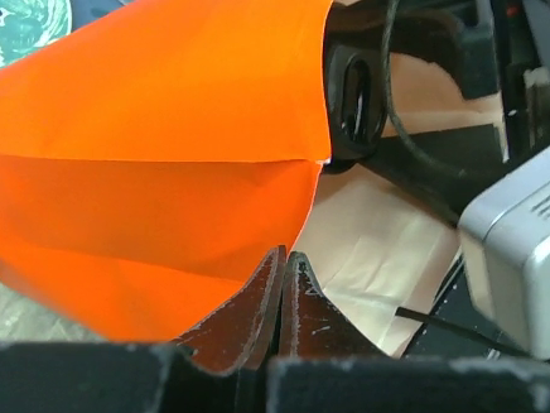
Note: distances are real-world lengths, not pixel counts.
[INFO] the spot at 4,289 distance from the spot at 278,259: 27 cm.
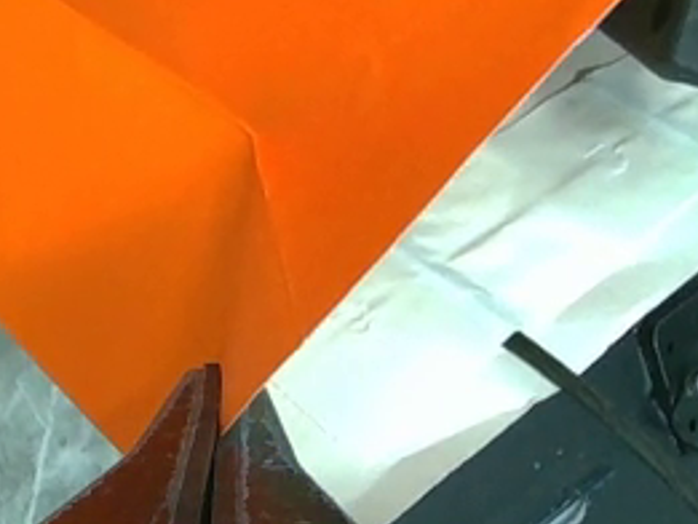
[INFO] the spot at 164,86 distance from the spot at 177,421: 4 cm.
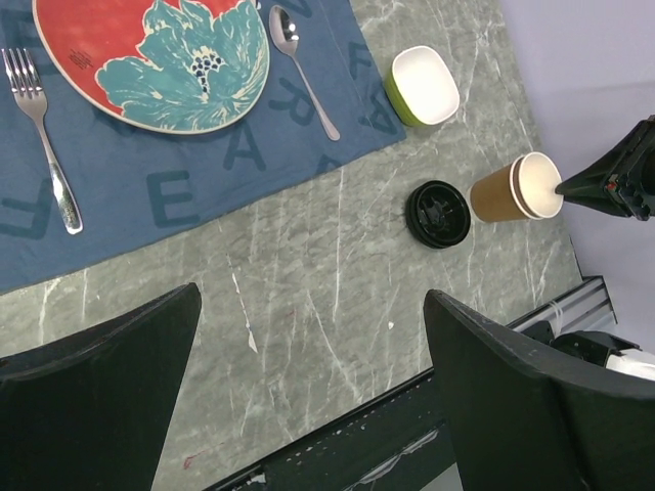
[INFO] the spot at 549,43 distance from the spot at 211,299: 72 cm.
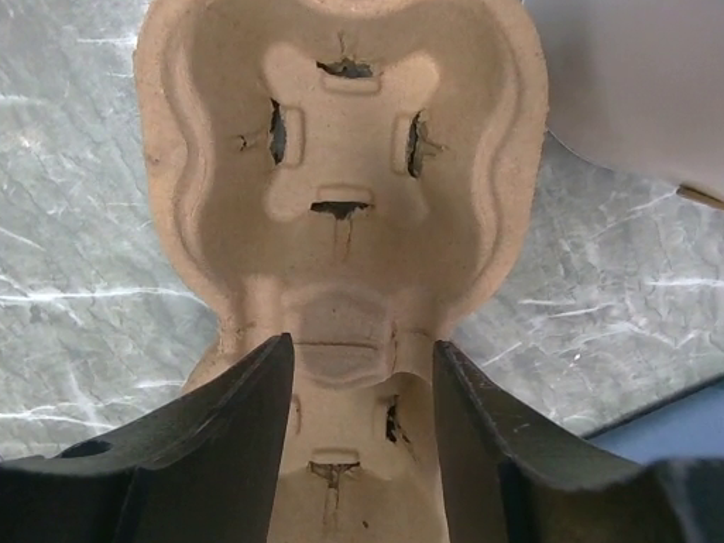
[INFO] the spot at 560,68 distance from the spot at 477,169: 5 cm.
